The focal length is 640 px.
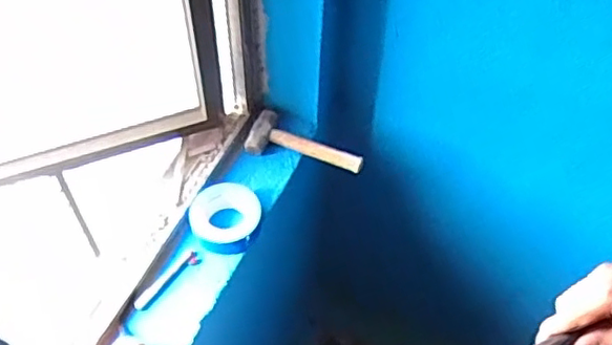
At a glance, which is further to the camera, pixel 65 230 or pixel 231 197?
pixel 65 230

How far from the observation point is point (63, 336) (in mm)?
2148

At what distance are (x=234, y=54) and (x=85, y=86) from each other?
323mm

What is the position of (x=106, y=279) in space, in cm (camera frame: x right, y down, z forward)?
(-68.7, 36.9, 220.5)

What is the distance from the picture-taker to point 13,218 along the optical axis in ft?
6.46

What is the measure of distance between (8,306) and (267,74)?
127.8cm

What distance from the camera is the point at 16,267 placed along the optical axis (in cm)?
203.2

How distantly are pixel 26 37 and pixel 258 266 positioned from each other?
23.74 inches

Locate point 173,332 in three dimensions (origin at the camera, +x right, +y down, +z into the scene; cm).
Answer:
(-22.5, 27.4, 109.0)

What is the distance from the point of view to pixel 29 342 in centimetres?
207.5

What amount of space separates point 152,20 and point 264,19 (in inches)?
11.22

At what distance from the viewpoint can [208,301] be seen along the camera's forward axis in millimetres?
1138

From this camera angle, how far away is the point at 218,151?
1.34 meters

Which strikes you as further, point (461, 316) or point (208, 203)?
point (461, 316)

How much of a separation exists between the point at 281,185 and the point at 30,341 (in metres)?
1.27

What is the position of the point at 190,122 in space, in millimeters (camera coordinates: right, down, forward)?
(-240, -105, 1327)

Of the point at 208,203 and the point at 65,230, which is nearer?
the point at 208,203

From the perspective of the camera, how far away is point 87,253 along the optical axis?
2143 mm

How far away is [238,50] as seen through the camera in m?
1.35

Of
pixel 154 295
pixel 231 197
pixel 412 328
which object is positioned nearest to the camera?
pixel 154 295

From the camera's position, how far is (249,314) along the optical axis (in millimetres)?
1339

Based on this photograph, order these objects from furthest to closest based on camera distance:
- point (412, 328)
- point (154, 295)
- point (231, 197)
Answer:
1. point (412, 328)
2. point (231, 197)
3. point (154, 295)

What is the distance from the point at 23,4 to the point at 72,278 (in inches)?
50.30
